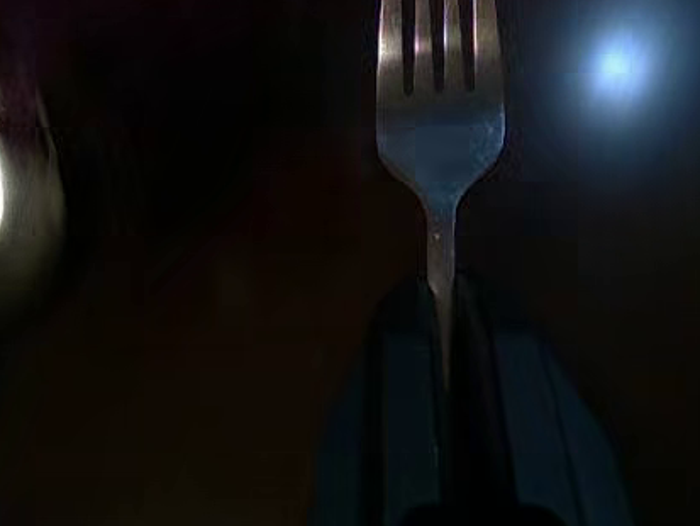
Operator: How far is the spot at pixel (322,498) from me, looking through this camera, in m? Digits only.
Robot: 0.073
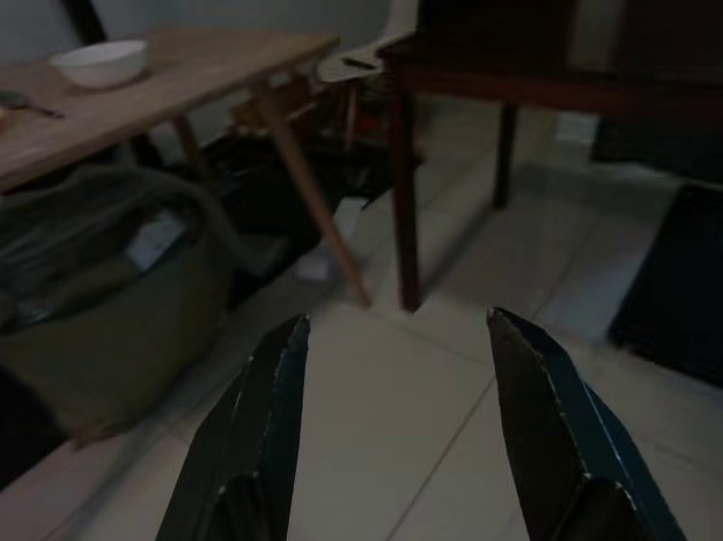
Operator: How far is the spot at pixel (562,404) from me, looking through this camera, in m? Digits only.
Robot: 0.076
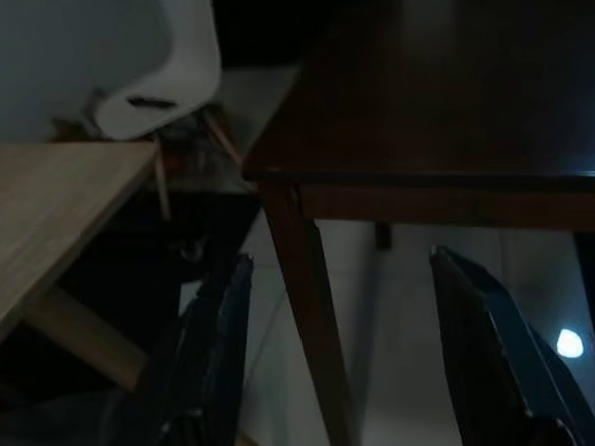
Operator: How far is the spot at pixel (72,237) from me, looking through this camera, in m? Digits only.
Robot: 0.350
